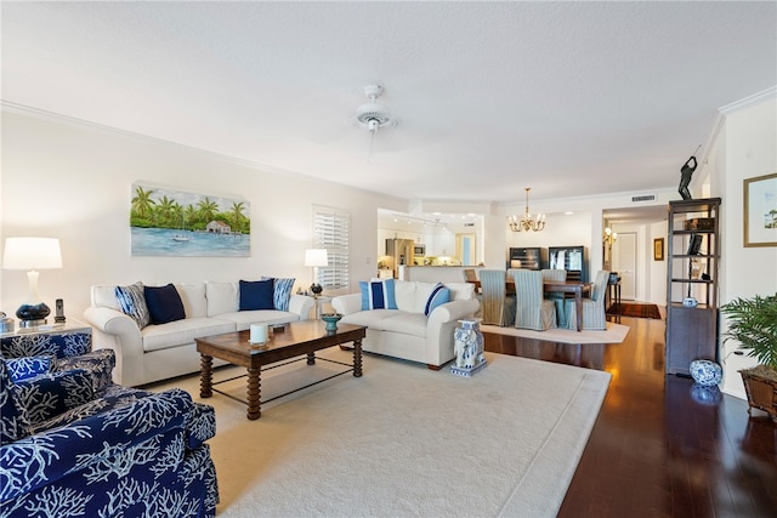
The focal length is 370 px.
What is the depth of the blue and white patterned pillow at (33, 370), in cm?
182.0
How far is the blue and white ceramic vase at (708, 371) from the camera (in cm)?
335.7
